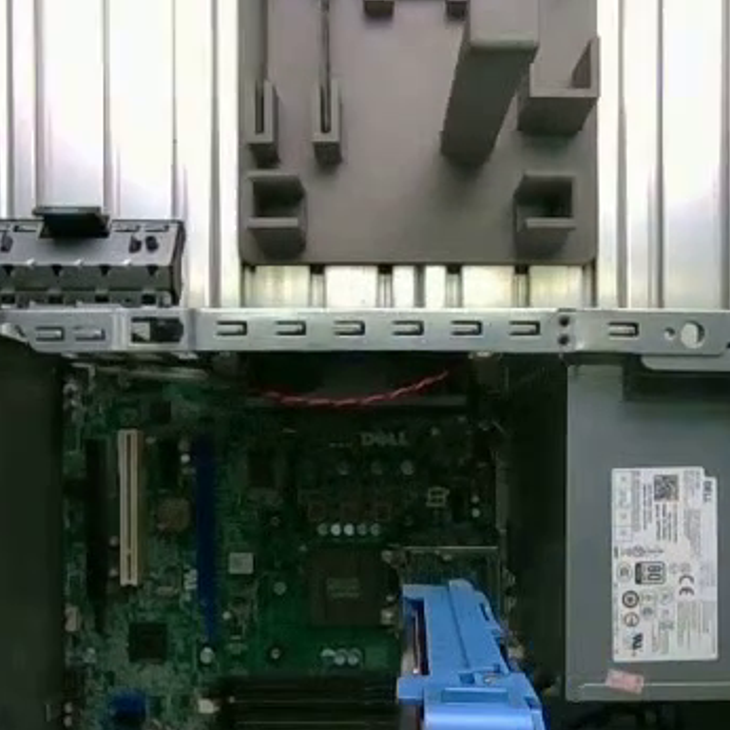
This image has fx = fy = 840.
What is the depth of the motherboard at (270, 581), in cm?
46.9
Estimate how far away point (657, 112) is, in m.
0.484
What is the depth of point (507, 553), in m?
0.462
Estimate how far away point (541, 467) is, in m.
0.382
